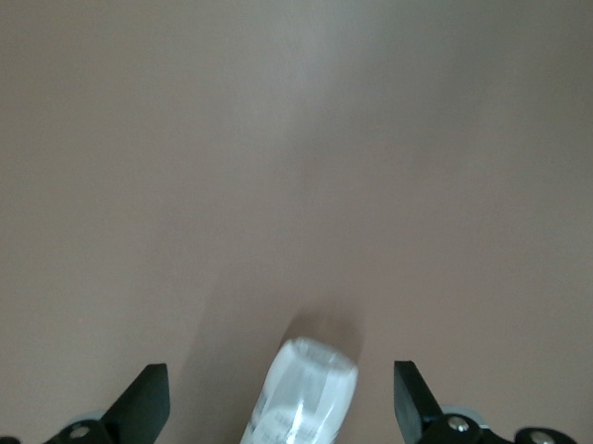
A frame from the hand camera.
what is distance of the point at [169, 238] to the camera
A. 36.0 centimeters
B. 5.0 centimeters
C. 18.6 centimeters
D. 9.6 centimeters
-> A
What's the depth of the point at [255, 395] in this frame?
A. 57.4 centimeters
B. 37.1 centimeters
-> B
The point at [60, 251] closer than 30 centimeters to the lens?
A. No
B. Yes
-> A
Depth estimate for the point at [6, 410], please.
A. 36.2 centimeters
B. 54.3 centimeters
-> A
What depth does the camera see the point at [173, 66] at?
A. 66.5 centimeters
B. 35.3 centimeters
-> B
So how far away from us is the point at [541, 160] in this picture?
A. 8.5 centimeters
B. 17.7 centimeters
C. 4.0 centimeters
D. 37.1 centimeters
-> D
